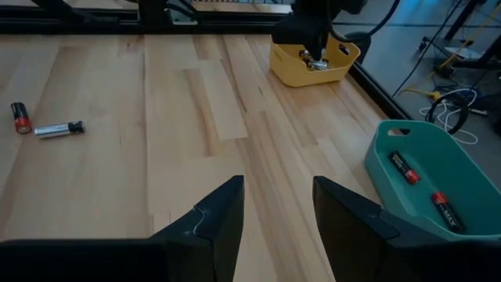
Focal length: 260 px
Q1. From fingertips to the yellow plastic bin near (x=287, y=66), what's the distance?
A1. 35 centimetres.

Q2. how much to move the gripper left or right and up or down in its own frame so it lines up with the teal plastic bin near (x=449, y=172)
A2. Right: 24 centimetres, down: 9 centimetres.

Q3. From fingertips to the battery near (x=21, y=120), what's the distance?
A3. 36 centimetres.

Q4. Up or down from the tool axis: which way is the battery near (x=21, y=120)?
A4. Down.

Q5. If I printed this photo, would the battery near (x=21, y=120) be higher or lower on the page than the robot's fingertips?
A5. Higher.

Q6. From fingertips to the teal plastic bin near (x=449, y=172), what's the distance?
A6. 32 centimetres.

